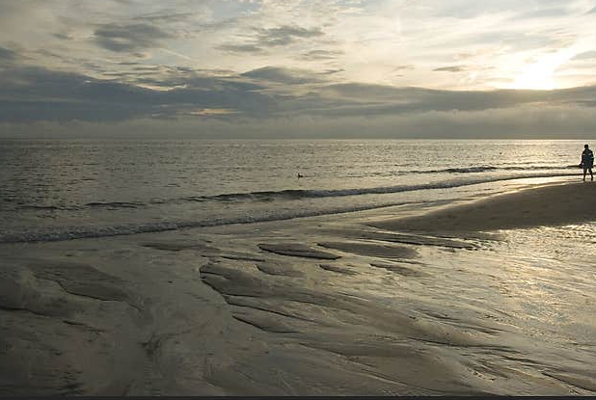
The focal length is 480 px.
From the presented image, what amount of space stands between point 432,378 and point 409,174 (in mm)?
46246

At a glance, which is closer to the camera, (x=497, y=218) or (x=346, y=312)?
(x=346, y=312)

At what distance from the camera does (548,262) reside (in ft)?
35.2

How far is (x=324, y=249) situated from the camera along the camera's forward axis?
1339cm

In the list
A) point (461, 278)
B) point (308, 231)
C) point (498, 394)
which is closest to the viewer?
point (498, 394)

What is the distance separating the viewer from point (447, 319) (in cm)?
720

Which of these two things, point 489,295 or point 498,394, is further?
point 489,295

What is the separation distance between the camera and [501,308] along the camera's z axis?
24.8 feet

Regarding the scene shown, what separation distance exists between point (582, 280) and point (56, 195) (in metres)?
29.0

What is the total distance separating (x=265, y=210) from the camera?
75.9 ft

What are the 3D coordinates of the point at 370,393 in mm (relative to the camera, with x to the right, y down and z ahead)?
(749, 1976, 4921)

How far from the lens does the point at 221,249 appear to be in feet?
45.3

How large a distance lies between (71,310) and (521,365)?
7.05 meters

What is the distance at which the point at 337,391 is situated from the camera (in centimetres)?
501

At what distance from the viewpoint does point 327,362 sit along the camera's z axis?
5.78 meters

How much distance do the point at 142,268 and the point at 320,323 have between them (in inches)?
231

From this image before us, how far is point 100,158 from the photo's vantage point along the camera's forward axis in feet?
262

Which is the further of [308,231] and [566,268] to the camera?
[308,231]

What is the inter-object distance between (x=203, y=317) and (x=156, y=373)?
2.11 metres

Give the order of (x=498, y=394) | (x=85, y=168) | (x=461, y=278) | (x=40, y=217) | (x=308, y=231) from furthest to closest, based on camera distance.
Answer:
(x=85, y=168) → (x=40, y=217) → (x=308, y=231) → (x=461, y=278) → (x=498, y=394)

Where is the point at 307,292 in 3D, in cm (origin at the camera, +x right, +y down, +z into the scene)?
(18, 174, 907)

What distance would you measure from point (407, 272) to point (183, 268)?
17.1 ft

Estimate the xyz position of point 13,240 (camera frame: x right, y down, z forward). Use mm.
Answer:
(-9000, 1272, 15689)
